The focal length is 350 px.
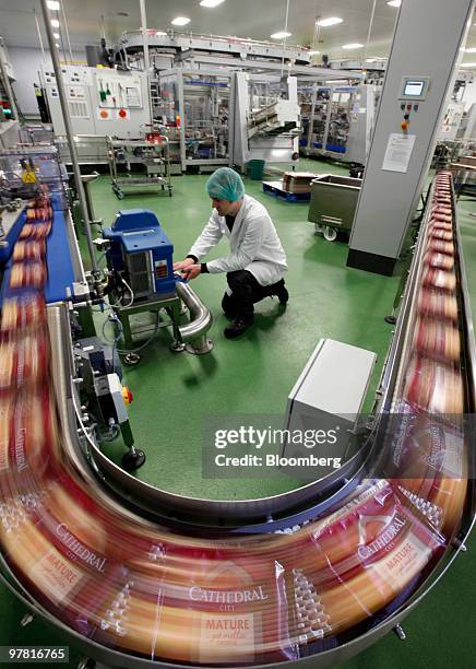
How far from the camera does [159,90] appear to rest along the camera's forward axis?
8.14 metres

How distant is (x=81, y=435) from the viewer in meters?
0.96

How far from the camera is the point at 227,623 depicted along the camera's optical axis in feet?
1.99

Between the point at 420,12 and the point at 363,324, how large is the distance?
7.77 ft

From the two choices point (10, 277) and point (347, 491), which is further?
point (10, 277)

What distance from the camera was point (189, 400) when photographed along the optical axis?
6.66 ft

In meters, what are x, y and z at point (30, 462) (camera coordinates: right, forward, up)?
(-0.50, 0.85, -0.31)

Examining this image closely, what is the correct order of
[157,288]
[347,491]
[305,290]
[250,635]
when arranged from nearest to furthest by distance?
[250,635] < [347,491] < [157,288] < [305,290]

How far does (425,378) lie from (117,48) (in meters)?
12.6

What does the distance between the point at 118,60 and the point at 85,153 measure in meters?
5.15

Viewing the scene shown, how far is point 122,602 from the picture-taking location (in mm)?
628

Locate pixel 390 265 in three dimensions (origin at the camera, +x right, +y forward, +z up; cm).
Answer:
(154, 359, 70)

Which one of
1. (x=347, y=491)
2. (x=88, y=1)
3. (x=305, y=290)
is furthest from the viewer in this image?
(x=88, y=1)

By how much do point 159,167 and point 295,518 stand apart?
6883mm

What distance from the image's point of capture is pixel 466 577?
1.30 meters

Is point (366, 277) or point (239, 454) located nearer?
point (239, 454)

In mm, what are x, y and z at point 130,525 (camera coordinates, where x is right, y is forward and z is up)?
(-231, 762, -410)

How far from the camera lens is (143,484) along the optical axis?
31.3 inches

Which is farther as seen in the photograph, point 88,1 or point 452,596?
point 88,1

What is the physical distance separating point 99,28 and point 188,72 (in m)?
6.81

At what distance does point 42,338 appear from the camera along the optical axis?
1.25 meters

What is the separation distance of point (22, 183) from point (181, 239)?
171 cm

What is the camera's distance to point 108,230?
7.09 feet
